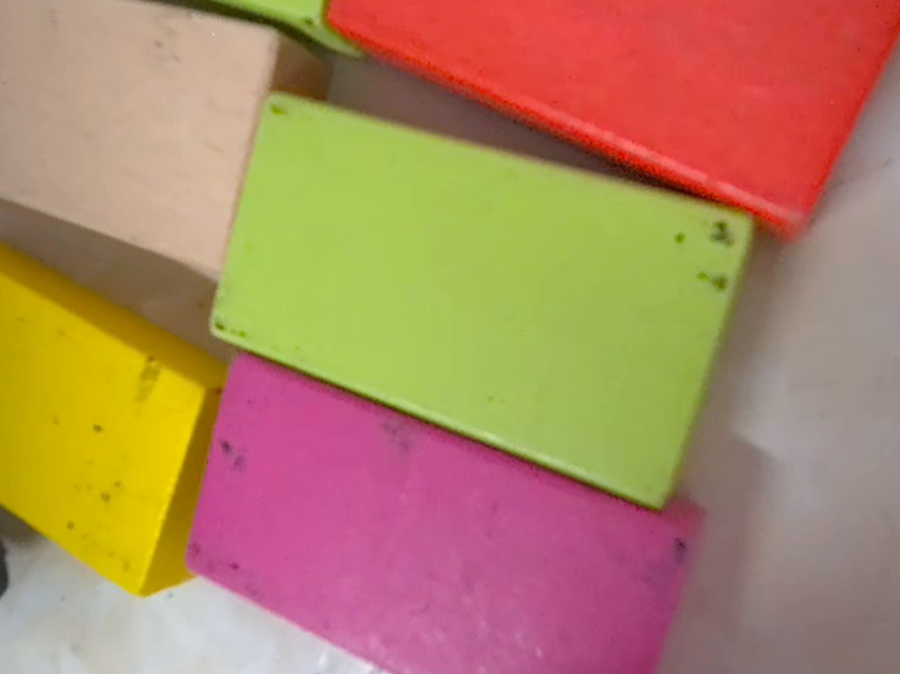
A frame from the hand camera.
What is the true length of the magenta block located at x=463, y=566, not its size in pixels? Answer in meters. It's 0.060 m long.
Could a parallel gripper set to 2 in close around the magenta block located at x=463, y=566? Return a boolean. True
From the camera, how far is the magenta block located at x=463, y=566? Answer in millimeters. 99 mm, roughly.
